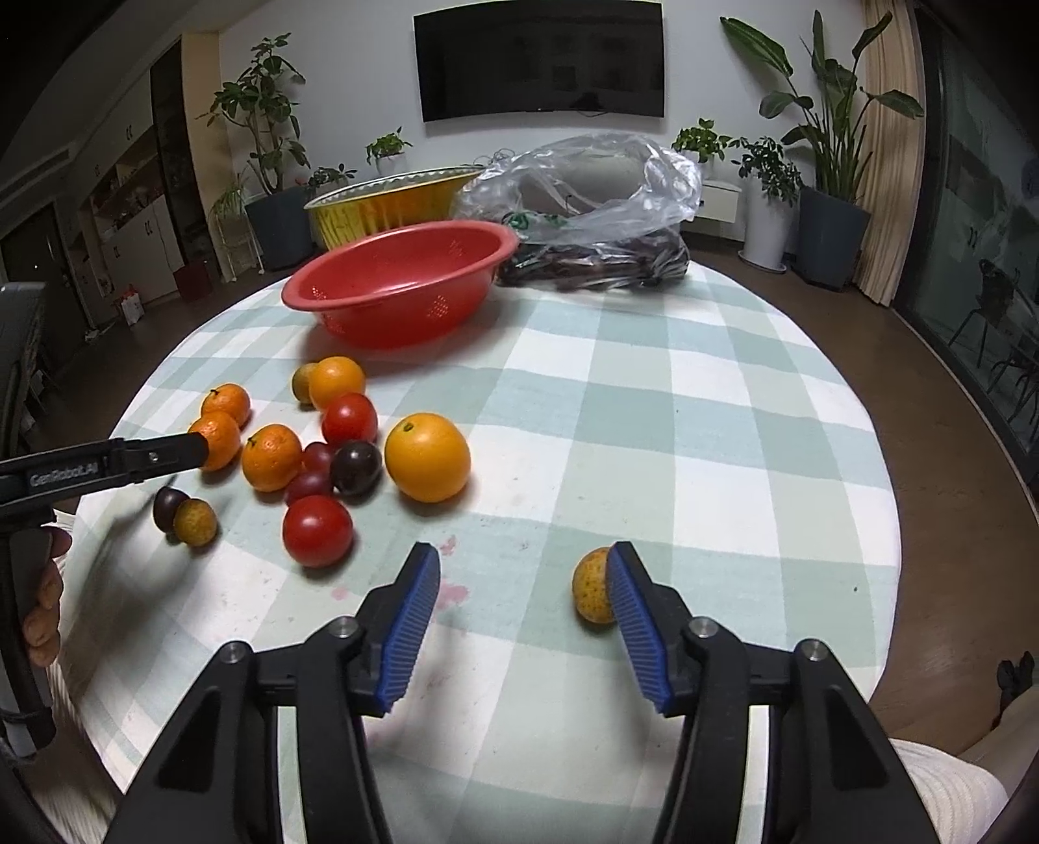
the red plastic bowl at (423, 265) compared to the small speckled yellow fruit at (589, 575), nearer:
small speckled yellow fruit
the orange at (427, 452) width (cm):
3.6
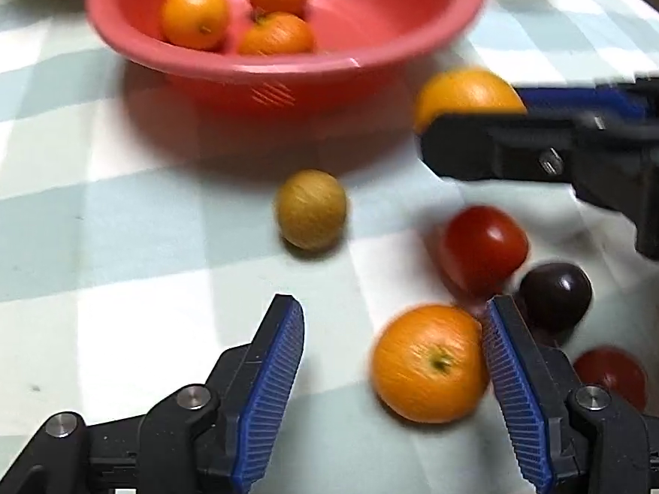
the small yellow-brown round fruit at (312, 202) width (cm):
2.5
